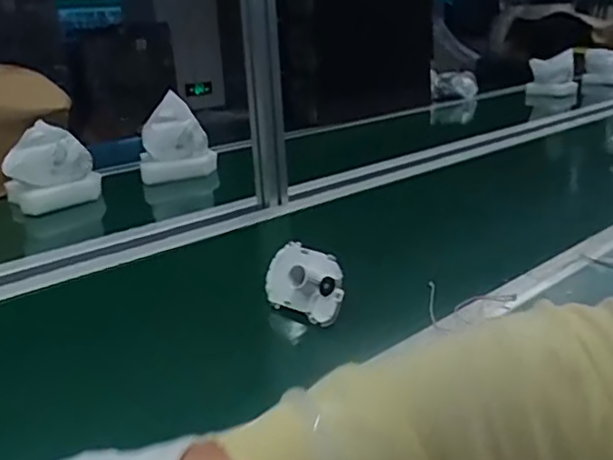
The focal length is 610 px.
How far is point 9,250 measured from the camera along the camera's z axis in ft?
3.52

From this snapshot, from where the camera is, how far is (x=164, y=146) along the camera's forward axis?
3.901 ft

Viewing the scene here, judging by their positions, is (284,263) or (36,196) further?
(36,196)

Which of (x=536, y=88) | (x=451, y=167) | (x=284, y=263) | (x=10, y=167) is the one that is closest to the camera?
(x=284, y=263)

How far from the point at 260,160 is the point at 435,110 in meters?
1.08

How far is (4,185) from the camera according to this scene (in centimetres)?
109.6

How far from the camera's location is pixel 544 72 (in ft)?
6.11

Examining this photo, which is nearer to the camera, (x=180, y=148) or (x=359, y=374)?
(x=359, y=374)

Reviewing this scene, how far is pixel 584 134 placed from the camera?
1.70 meters

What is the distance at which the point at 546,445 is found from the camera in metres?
0.28

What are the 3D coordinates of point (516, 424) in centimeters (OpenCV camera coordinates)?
(9.7, 8.9, 28.2)

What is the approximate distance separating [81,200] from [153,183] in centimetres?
15.9

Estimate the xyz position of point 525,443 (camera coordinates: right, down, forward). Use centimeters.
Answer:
(10.0, 9.8, 28.0)

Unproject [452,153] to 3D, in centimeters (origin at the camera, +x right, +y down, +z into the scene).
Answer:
(31.8, -16.7, 133.5)

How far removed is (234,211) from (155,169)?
263 mm

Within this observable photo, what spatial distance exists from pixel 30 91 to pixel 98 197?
260mm

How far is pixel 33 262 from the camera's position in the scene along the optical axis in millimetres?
832

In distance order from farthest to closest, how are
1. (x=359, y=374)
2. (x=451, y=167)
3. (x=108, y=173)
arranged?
(x=451, y=167)
(x=108, y=173)
(x=359, y=374)

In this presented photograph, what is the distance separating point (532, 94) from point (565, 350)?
1.87 m

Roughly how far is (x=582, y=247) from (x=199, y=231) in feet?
1.76

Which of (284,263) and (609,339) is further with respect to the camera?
(284,263)

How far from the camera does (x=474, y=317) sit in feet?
2.02

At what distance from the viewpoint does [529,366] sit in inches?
11.32
